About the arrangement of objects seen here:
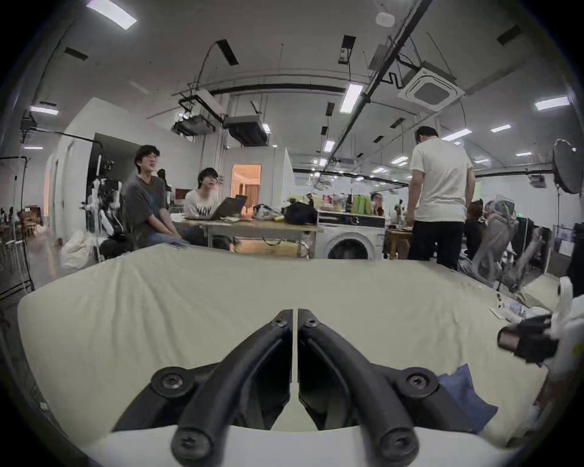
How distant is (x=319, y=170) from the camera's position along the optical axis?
790.6 centimetres

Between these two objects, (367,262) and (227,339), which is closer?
(227,339)

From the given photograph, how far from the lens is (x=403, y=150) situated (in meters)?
5.83

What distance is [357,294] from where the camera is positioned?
560mm

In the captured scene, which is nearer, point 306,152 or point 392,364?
point 392,364

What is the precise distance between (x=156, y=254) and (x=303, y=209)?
1.01 metres

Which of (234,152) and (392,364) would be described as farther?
(234,152)

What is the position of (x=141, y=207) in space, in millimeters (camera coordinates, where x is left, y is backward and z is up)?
(1193, -1026, 209)

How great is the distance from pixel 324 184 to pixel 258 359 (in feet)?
27.70

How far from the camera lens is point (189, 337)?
283mm

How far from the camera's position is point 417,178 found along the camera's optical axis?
102.3 cm

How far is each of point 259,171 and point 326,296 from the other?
20.430 feet

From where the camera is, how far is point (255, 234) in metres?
1.30

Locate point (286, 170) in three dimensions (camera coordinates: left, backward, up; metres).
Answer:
(0.223, -6.566, 2.528)

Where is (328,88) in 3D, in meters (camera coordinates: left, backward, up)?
(-0.795, -2.881, 3.220)

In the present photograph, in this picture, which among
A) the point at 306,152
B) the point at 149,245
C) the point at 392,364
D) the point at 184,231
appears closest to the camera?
the point at 392,364

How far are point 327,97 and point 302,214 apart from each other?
6135 millimetres

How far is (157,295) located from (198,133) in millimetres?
6469

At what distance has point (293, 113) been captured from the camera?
5.99 m

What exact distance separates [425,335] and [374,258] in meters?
1.10

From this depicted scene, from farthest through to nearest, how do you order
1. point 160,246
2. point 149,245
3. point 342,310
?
1. point 149,245
2. point 160,246
3. point 342,310

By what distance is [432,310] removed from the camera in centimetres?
40.8

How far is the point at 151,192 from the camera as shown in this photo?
110.5 cm
